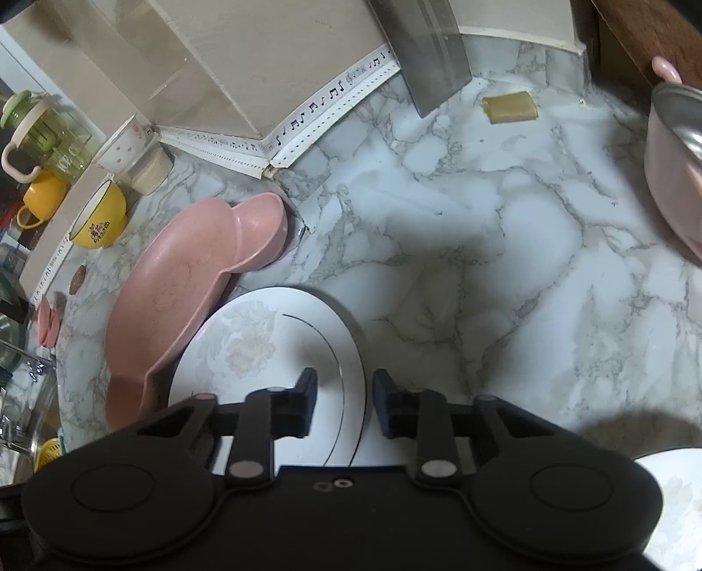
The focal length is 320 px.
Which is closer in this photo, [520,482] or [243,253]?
[520,482]

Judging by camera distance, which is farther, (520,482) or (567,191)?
(567,191)

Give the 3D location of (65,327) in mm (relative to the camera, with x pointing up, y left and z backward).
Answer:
(-53, 525, -446)

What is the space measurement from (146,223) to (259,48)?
36.5cm

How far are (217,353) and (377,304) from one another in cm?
12.4

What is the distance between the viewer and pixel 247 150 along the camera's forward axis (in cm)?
24.7

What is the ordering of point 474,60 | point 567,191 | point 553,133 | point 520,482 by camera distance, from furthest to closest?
point 474,60 → point 553,133 → point 567,191 → point 520,482

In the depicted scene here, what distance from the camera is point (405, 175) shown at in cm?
24.5

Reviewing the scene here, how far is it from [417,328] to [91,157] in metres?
0.683

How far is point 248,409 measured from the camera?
0.274ft

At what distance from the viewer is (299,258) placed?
24.9cm

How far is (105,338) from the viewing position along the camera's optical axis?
0.276 metres

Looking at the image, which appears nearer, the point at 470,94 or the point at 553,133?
the point at 553,133

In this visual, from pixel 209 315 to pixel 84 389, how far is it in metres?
0.274

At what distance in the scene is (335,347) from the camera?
0.625 feet

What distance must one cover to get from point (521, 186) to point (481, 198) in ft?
0.104

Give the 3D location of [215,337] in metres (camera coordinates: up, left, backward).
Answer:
(-0.030, 0.097, -0.234)

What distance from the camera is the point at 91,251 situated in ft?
1.710

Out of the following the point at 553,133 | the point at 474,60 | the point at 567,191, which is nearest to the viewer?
the point at 567,191

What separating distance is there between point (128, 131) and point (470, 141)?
0.497m

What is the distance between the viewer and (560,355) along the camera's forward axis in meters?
0.143

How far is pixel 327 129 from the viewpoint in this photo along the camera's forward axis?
0.223 meters

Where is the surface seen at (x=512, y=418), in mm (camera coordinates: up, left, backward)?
(-33, -46, -77)
